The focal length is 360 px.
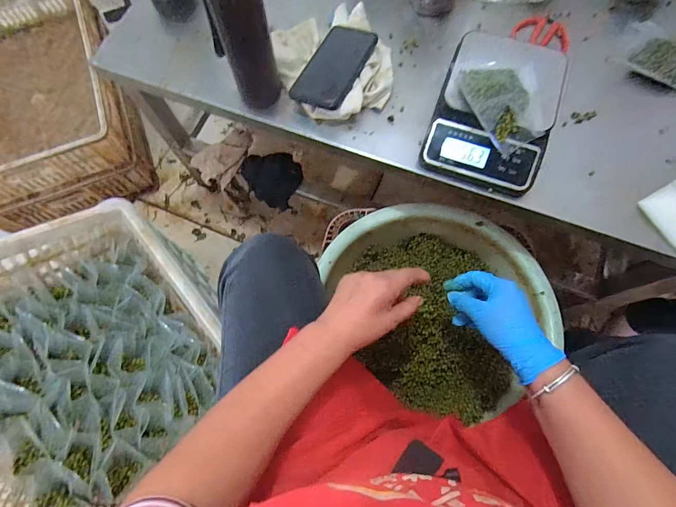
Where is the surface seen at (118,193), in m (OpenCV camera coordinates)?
(-0.578, -0.159, 0.952)

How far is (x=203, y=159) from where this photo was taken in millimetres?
785

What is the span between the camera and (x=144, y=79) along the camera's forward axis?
1.827 feet

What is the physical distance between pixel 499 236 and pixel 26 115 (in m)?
1.157

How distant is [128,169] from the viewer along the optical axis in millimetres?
901

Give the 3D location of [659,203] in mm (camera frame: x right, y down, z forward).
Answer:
(406, -63, 457)

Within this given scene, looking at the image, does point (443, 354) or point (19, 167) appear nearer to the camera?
point (443, 354)

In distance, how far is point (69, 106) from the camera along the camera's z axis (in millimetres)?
929

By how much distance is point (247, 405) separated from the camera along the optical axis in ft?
1.076

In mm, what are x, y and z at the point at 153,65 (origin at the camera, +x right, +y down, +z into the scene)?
(-290, -296, 569)

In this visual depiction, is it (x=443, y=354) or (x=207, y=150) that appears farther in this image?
(x=207, y=150)

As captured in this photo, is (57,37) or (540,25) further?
(57,37)

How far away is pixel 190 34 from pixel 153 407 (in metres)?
0.606

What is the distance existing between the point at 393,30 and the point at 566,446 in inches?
23.98

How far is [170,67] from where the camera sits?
22.57 inches

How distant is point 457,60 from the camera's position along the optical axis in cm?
50.0

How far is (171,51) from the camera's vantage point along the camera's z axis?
1.930 feet

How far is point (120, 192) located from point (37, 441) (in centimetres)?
64.4

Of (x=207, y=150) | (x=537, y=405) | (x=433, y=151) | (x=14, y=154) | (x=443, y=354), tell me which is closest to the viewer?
(x=537, y=405)

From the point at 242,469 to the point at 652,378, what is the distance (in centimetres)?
46.9

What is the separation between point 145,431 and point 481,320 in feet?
1.620

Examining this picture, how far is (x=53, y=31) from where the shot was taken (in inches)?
40.29

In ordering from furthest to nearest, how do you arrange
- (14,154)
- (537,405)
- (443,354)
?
(14,154) > (443,354) > (537,405)
